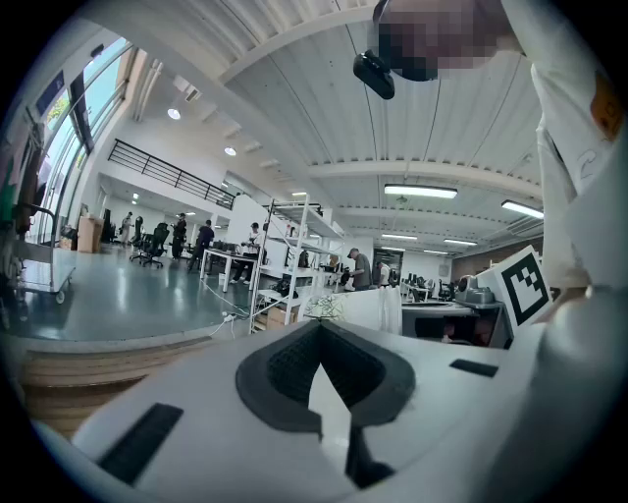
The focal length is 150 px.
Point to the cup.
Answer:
[359, 308]

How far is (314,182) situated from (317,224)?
3.235 feet

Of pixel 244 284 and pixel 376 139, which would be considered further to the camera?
pixel 244 284

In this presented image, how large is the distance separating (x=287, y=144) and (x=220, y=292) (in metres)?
2.84

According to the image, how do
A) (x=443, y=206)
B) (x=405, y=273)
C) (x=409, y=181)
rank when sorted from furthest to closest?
(x=405, y=273), (x=443, y=206), (x=409, y=181)

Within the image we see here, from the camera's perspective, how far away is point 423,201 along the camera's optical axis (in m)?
3.00

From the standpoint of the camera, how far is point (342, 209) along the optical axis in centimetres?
431.7

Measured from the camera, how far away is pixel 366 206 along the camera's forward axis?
13.106 feet

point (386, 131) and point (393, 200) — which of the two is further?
point (393, 200)

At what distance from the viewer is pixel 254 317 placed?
190.4 centimetres

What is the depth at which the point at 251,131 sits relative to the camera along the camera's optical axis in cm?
147.7

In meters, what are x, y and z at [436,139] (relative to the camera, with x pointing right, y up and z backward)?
(1.541, 1.423, -1.319)

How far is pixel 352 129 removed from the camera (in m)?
1.60

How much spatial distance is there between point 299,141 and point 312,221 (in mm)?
1287

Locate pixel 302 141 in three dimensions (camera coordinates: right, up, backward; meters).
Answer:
(-0.208, 1.665, -1.992)

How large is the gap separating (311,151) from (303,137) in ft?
1.11

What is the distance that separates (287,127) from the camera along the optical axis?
1704mm

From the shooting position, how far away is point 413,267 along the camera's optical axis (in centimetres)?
600.1
